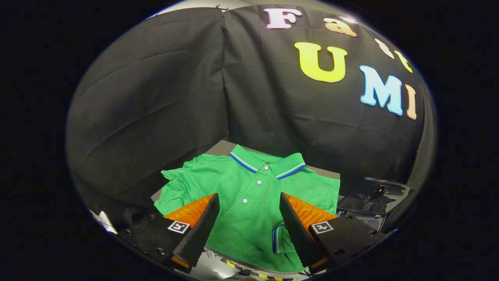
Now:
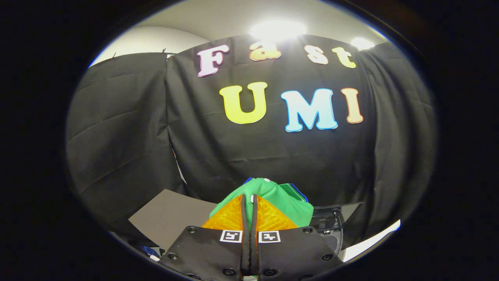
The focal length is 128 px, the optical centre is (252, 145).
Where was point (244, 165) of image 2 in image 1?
[309, 125]
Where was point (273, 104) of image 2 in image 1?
[352, 72]
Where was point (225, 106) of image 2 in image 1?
[300, 59]
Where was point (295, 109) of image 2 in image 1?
[372, 83]
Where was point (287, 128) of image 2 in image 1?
[362, 99]
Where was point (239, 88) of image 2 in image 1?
[318, 47]
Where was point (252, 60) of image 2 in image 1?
[329, 29]
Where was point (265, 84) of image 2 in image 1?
[345, 52]
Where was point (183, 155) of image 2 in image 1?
[237, 103]
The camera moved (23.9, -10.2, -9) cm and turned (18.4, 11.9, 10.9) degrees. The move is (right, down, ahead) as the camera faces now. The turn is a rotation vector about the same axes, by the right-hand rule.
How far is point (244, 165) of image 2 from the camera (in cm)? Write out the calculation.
Same point in image 1: (309, 125)
Lens distortion: too large to triangulate
Depth by eye ~ 89.4 cm
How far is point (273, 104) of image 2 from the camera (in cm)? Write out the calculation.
Same point in image 1: (352, 72)
Lens distortion: too large to triangulate
Depth by eye ~ 76.9 cm
